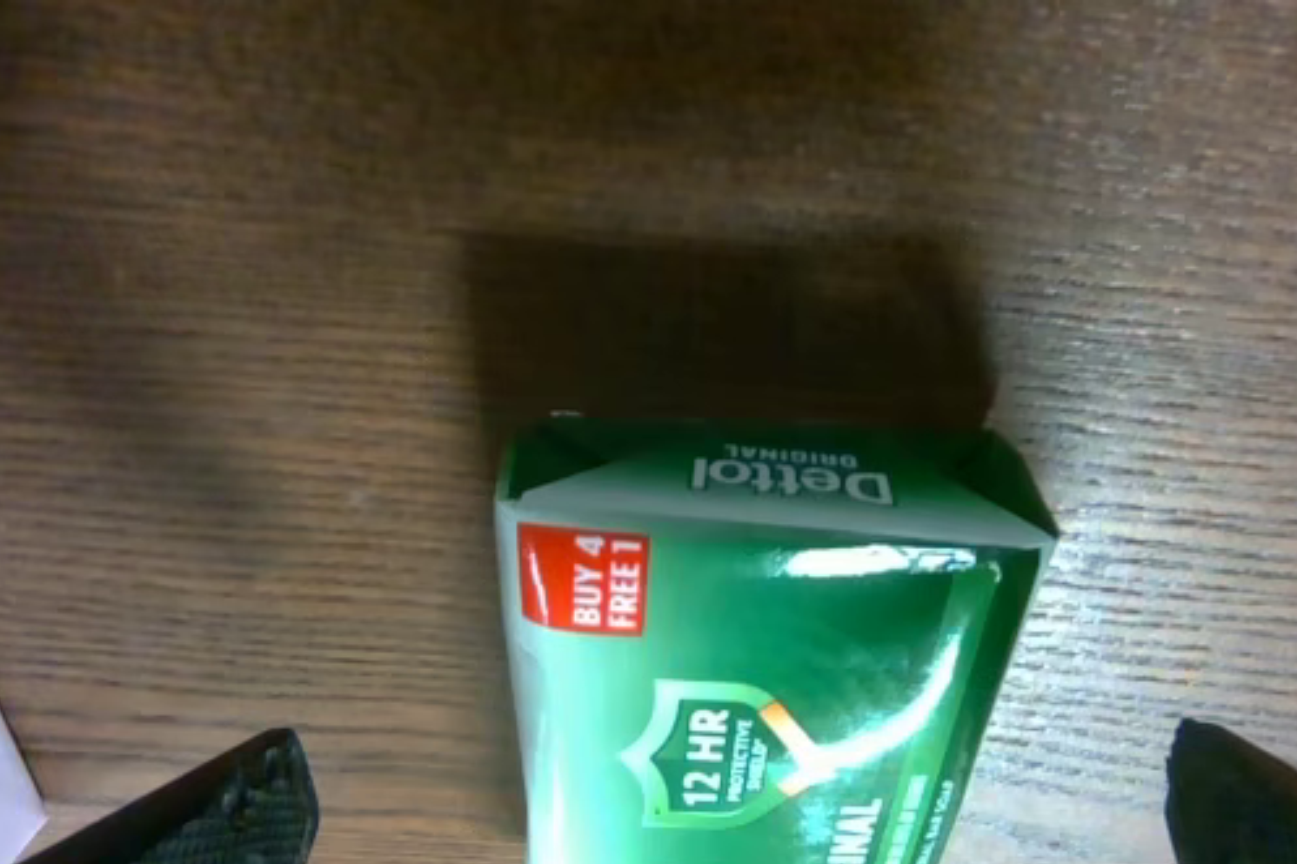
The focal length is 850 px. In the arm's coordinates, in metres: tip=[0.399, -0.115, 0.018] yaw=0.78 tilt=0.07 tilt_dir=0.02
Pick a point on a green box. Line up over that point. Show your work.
Green box: pixel (768, 578)
Spot straight below the gripper: (716, 778)
Offset right in the image ≈ 0.005 m
Offset up in the image ≈ 0.028 m
Image right, in the arm's axes = (cos(yaw), sin(yaw)) = (cos(0.78), sin(0.78)) = (0.711, 0.703)
Image up, in the arm's axes = (-sin(yaw), cos(yaw)) = (-0.703, 0.711)
Move = offset right × image right + offset up × image up = 0.005 × (0.711, 0.703) + 0.028 × (-0.703, 0.711) = (-0.016, 0.023) m
Goal = tip + move = (0.399, -0.115) + (-0.016, 0.023) = (0.383, -0.092) m
Distance to move = √((-0.016)² + 0.023²) = 0.028 m
Lined up before the move (within 0.02 m)? 0.028 ≥ 0.02, so no
